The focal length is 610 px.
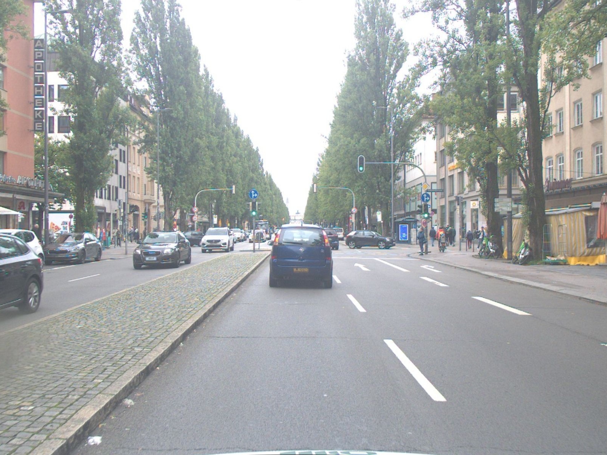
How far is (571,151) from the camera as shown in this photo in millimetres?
39353

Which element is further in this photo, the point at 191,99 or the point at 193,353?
the point at 191,99

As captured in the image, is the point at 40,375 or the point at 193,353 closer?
the point at 40,375

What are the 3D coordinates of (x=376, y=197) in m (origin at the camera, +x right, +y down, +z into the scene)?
(8.95, -3.52, 74.96)

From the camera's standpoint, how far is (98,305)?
11199mm

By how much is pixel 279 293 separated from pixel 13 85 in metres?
37.5

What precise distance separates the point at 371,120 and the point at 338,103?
4.86 metres

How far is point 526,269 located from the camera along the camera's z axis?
75.1 ft

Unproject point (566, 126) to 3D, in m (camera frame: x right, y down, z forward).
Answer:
(17.09, -6.28, 39.90)

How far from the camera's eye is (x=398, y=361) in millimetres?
7028

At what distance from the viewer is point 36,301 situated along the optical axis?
11477mm

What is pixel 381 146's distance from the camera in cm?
7022

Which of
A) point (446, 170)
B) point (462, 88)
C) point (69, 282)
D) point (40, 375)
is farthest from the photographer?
point (446, 170)

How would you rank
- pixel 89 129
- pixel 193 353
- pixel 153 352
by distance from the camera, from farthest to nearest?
pixel 89 129, pixel 193 353, pixel 153 352

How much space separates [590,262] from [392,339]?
67.1ft

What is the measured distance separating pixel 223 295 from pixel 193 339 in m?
4.36

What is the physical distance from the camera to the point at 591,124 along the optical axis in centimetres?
3659

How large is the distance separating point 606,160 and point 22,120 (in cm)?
3964

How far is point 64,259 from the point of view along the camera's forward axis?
28.3m

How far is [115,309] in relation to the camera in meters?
10.5

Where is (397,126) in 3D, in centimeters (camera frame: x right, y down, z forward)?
(1085, -1120, 7120)

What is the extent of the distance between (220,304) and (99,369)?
5907 mm

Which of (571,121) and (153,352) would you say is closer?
(153,352)
